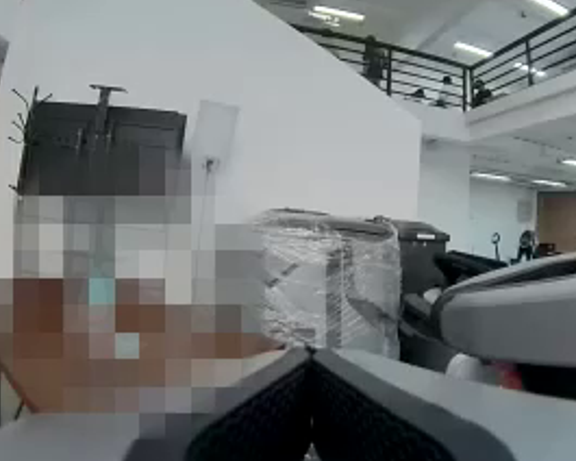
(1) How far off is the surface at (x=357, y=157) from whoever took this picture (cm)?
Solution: About 263 centimeters.
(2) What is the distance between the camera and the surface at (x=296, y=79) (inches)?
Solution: About 98 inches.
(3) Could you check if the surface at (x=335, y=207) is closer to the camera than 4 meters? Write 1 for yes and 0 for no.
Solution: 1
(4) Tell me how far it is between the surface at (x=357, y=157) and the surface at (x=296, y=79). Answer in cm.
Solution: About 82 centimeters.
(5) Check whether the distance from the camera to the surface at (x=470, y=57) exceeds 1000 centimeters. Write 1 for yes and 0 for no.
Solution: 0
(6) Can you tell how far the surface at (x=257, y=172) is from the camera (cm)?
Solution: About 244 centimeters.
